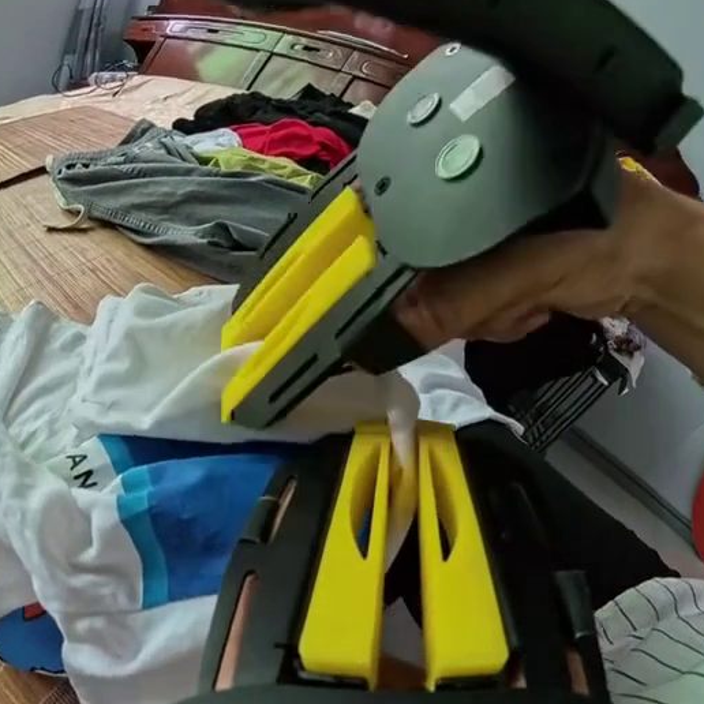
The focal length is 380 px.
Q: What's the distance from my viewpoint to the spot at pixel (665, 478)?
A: 1247 mm.
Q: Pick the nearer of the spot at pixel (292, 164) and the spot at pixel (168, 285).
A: The spot at pixel (168, 285).
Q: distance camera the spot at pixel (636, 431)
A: 1264 mm.
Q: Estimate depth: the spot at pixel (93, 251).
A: 492 mm.
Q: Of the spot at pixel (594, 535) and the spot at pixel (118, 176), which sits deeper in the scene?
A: The spot at pixel (118, 176).
